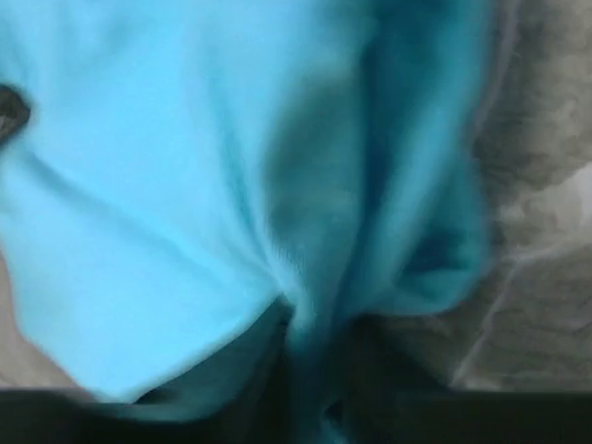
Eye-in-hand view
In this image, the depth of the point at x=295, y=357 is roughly 12.3cm.
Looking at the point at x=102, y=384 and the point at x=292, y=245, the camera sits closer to the point at x=292, y=245.
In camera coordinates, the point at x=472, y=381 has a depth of 13.5cm.
